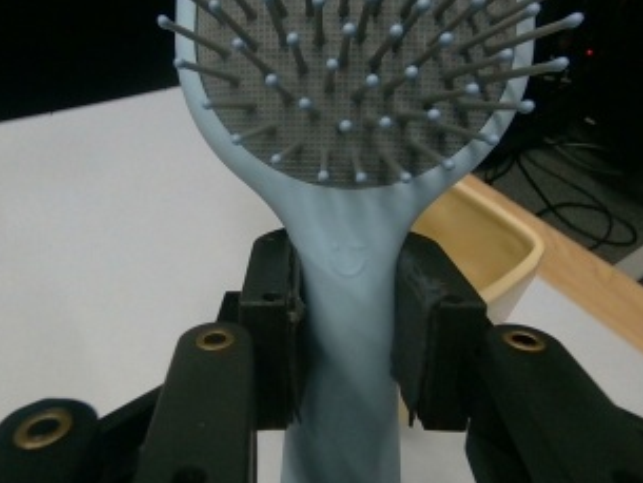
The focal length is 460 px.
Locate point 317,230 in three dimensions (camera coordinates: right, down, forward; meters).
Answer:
(-0.001, -0.002, 0.084)

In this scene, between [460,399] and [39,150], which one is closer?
[460,399]

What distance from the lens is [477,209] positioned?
0.248 metres

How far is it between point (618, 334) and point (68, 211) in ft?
1.462

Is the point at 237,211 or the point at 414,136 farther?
the point at 237,211

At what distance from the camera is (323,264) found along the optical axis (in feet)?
0.281

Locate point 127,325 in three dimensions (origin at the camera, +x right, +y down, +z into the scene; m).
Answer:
(-0.124, 0.054, 0.286)

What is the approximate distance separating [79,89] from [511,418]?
2.394ft

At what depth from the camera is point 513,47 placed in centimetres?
7.9

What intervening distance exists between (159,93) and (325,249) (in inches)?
19.81

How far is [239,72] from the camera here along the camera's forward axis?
80mm

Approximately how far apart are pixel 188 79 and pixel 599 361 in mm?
337

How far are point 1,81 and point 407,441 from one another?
0.648 m

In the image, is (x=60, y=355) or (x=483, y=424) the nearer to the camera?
(x=483, y=424)

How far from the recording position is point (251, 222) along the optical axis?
376 millimetres

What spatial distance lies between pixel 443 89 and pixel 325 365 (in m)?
0.055

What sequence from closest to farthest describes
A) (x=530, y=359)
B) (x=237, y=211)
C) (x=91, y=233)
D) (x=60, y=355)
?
(x=530, y=359)
(x=60, y=355)
(x=91, y=233)
(x=237, y=211)

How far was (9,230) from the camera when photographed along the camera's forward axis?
1.092 feet

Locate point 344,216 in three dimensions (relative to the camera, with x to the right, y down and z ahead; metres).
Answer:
(0.004, -0.005, 0.083)

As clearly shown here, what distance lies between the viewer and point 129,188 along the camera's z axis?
387 millimetres

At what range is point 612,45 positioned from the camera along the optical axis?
188.7cm

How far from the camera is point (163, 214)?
1.211 ft

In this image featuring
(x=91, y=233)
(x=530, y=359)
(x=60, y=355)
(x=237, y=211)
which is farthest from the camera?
(x=237, y=211)
